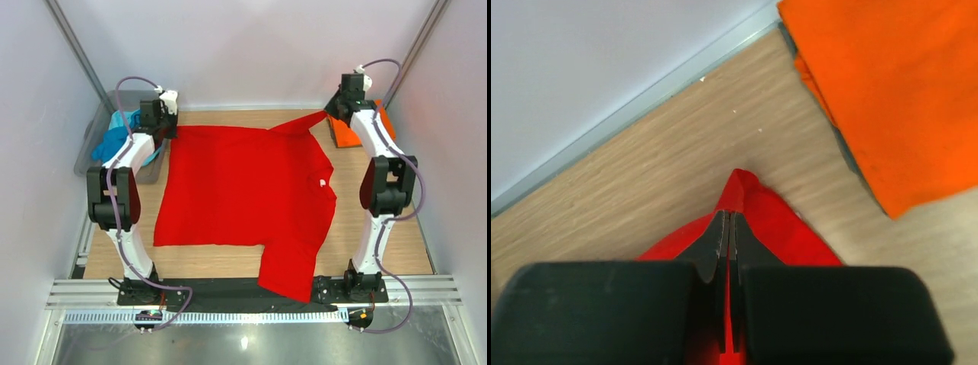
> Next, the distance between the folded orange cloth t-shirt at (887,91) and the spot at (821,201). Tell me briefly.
roughly 11.3 centimeters
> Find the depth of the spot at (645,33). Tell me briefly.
28.5 centimeters from the camera.
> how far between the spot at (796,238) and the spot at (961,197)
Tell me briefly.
Somewhere around 14.2 centimeters.
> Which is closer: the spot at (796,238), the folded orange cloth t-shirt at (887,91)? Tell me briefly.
Should be the folded orange cloth t-shirt at (887,91).
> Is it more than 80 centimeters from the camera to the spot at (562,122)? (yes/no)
no
